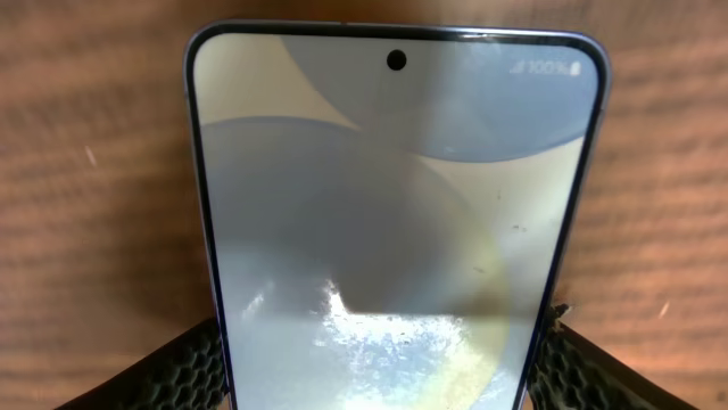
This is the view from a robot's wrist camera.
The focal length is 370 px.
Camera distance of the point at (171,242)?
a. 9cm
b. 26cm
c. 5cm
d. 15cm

a

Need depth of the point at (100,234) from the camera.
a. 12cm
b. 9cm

b

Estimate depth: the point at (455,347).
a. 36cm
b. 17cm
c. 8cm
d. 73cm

c

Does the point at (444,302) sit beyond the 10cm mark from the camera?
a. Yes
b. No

b

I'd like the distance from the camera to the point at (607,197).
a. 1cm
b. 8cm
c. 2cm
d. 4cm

b

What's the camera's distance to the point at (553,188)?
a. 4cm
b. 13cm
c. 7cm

c

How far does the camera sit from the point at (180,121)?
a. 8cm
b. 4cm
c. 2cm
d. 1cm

a

